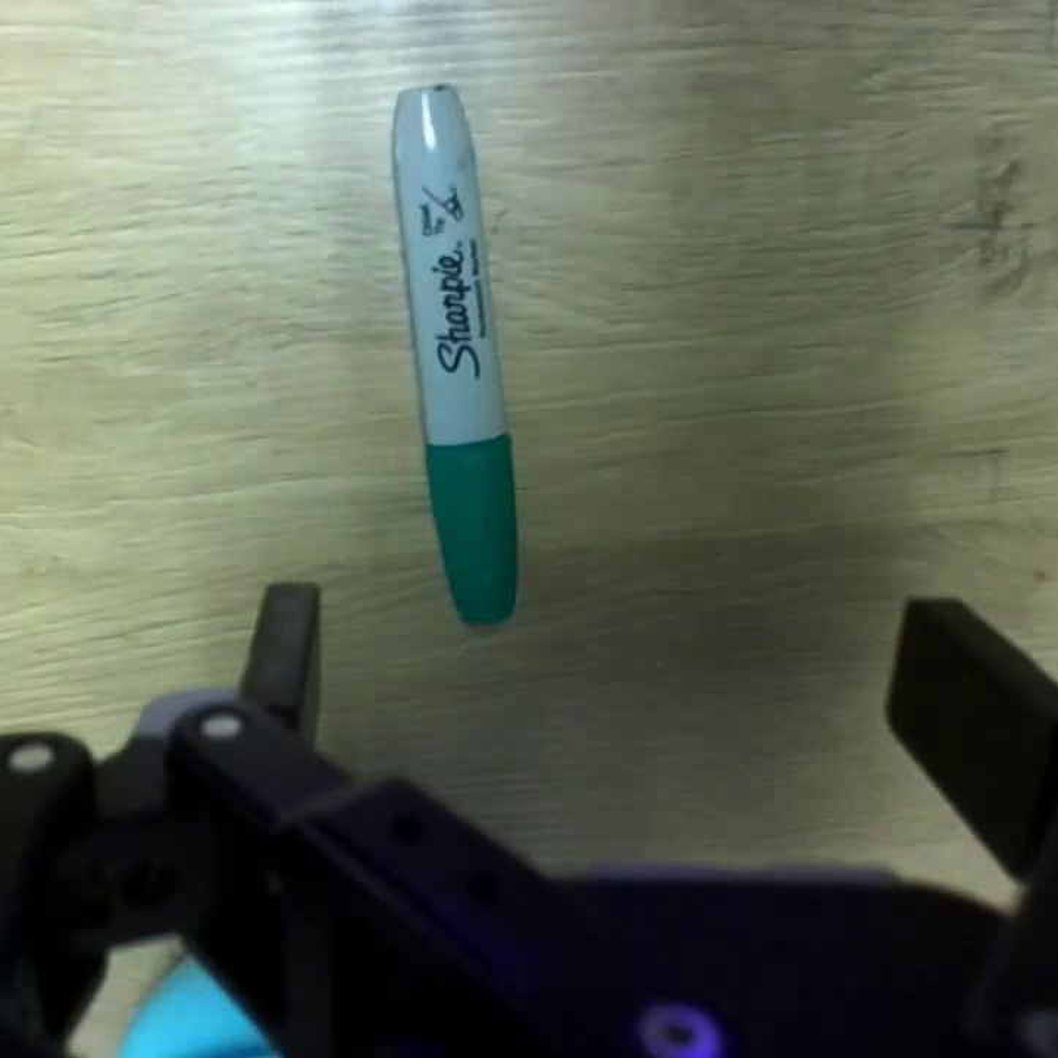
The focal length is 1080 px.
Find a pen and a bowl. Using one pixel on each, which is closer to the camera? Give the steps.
Pen: at (457, 354), depth: about 27.5 cm
Bowl: at (194, 1016), depth: about 32.3 cm
Depths: 27.5 < 32.3
Closer: pen
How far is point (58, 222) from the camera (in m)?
0.28
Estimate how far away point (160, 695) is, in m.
0.32
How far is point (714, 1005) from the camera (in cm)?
7.3
